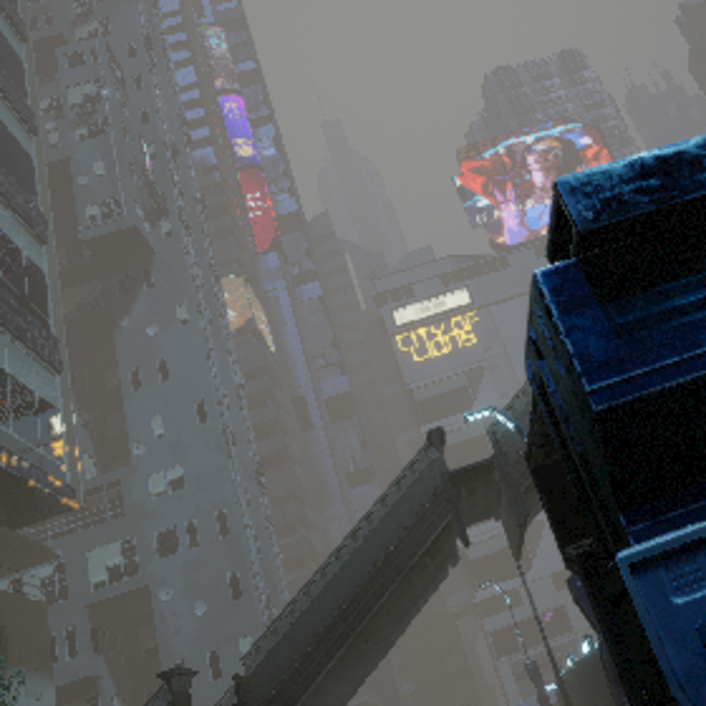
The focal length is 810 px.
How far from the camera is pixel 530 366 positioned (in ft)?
20.5

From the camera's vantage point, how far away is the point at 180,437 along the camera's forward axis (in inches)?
1705

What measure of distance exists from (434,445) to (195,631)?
24.5 m

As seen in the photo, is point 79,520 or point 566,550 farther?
point 79,520

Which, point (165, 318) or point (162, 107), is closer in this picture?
point (165, 318)

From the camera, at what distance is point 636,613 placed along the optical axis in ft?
11.4

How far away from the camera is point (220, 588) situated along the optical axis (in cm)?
3983

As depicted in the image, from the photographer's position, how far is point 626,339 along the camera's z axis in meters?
4.87

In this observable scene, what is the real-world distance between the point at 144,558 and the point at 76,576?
3154 mm

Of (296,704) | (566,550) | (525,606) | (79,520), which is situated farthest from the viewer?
(525,606)

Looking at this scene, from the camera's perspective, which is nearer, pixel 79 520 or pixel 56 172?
pixel 79 520

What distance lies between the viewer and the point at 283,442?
7164 cm

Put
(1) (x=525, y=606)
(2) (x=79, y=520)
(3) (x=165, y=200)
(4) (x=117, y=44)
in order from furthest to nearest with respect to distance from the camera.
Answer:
1. (1) (x=525, y=606)
2. (4) (x=117, y=44)
3. (3) (x=165, y=200)
4. (2) (x=79, y=520)

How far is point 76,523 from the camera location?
43.3 meters

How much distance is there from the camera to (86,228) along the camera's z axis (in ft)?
149

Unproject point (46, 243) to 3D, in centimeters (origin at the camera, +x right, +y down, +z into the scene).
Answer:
(-1212, -465, 3484)

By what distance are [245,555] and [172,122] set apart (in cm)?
3406

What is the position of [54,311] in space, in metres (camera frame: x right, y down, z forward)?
(-11.32, -1.81, 33.60)

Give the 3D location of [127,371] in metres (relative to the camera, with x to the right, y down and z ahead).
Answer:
(-11.54, 0.77, 45.35)

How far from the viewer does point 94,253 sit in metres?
46.9

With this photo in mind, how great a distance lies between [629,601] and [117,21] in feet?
200

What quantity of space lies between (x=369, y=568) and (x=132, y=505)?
1040 inches

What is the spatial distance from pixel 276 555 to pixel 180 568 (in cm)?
700
